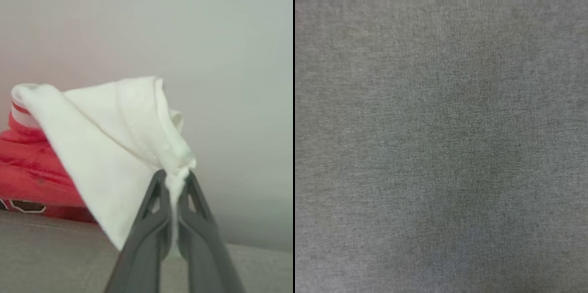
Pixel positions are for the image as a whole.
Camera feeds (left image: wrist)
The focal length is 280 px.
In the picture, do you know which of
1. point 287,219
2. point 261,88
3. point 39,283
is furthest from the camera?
point 287,219

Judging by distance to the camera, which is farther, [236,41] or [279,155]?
[279,155]

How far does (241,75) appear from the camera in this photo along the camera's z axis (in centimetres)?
23.1

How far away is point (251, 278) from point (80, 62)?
23.0cm

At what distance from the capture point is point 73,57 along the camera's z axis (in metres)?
0.250

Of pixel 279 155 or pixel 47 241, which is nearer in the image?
pixel 47 241

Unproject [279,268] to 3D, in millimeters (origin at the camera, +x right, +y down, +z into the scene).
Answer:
(108, 99, 207)

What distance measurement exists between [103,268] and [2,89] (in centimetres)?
20.5

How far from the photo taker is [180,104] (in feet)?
0.859

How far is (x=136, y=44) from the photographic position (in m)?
0.231

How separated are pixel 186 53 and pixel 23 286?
22.3cm

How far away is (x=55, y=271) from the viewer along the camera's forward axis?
0.214 m

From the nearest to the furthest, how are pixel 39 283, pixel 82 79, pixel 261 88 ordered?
pixel 39 283
pixel 261 88
pixel 82 79

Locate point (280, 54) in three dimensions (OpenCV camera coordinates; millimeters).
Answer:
(107, -74, 213)

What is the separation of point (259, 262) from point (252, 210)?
0.146m

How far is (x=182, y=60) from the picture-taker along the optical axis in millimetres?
232

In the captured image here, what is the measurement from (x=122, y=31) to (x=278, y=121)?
0.163 meters

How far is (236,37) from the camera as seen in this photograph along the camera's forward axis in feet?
0.692

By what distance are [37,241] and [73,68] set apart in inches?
6.19

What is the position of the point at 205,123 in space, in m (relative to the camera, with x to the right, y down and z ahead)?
(0.060, -0.023, 0.271)

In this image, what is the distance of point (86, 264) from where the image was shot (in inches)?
8.62

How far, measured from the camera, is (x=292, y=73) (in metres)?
0.221

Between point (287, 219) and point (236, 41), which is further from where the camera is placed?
point (287, 219)
